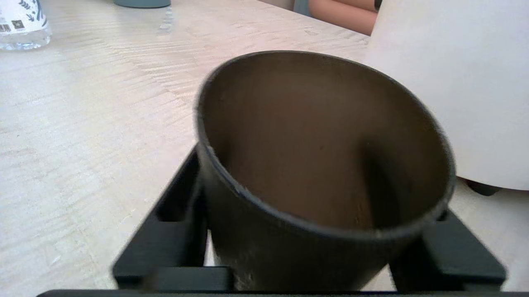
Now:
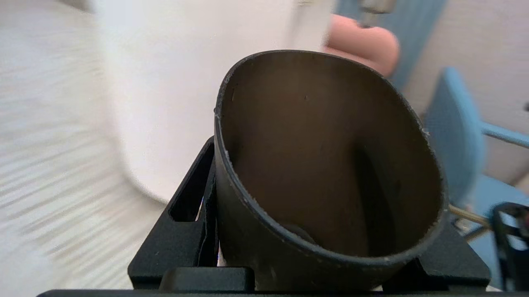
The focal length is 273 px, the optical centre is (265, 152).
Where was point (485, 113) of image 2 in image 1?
out of view
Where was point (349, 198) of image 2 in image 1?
moved
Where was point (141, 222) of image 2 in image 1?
hidden
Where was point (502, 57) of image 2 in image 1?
out of view
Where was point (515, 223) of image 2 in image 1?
out of view
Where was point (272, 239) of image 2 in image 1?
on the gripper
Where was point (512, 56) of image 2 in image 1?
out of view
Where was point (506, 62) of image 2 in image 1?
out of view
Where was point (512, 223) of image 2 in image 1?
out of view
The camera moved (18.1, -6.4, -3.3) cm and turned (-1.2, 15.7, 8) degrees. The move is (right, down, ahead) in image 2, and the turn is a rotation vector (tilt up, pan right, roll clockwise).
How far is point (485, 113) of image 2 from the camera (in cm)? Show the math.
In image 1: out of view, so can't triangulate
Depth ≈ 111.7 cm
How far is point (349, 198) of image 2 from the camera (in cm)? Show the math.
In image 1: it moved, so can't triangulate
Depth ≈ 13.2 cm
